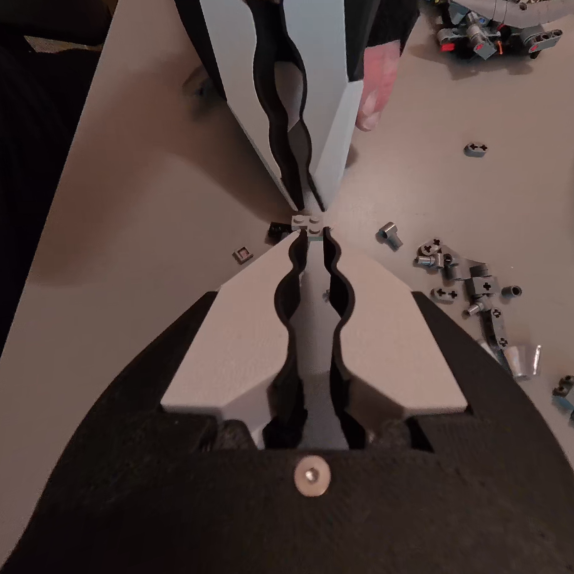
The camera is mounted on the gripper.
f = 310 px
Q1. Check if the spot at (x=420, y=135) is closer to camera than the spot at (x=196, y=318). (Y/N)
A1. N

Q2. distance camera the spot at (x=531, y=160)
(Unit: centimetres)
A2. 19.6 centimeters

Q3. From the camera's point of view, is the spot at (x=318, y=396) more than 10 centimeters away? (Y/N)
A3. Y

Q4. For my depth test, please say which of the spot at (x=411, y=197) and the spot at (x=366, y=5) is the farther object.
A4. The spot at (x=411, y=197)

